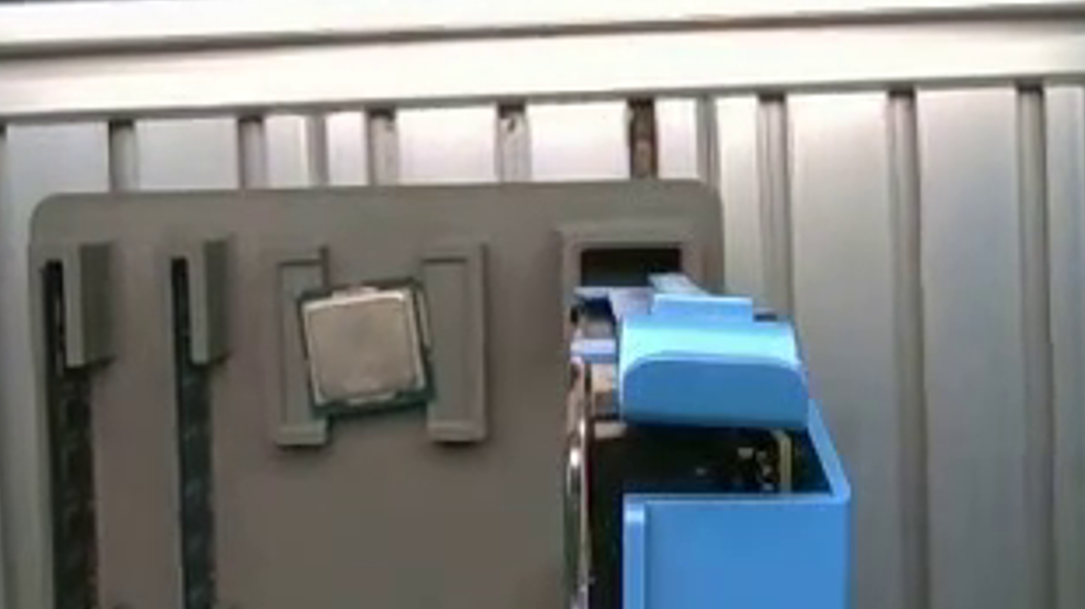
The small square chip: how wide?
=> about 3.6 cm
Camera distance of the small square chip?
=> about 40.6 cm
